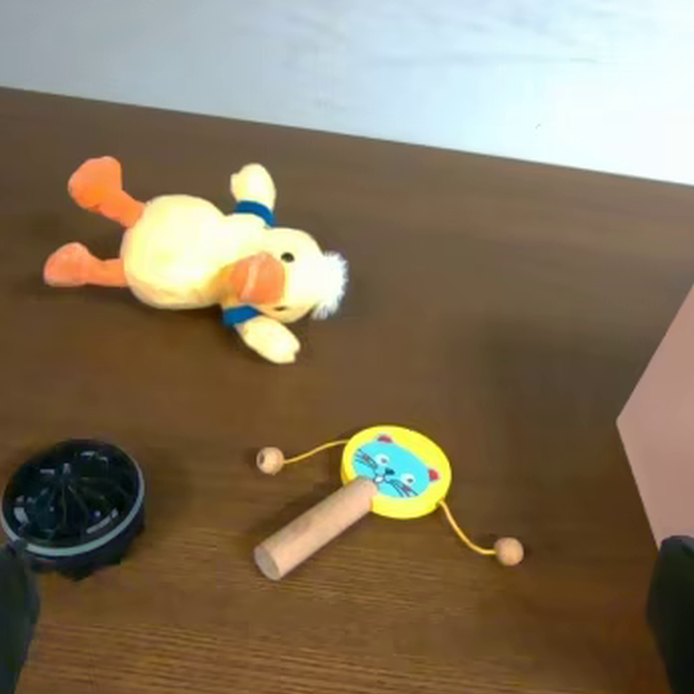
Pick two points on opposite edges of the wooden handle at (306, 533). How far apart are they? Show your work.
Real span ≈ 6.0 cm
Edges: (260, 569), (374, 483)
Span in the image = √((374 − 260)² + (569 − 483)²) = 143 px
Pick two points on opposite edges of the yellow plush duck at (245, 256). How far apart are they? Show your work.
Real span ≈ 15.3 cm
Edges: (72, 196), (343, 290)
Span in the image = √((343 − 72)² + (290 − 196)²) = 287 px
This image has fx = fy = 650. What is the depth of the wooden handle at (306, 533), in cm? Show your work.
Depth = focal length × real span / span in the image = 650 × 6.0 / 143 = 27.3 cm
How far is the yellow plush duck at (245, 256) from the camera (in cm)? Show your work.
Depth = focal length × real span / span in the image = 650 × 15.3 / 287 = 34.7 cm
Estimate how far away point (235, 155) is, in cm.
53.6
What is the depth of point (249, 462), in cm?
29.5
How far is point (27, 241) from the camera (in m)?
0.406
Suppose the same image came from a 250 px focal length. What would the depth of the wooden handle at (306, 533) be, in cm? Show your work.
Depth = focal length × real span / span in the image = 250 × 6.0 / 143 = 10.5 cm
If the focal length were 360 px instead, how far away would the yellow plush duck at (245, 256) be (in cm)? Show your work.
Depth = focal length × real span / span in the image = 360 × 15.3 / 287 = 19.2 cm
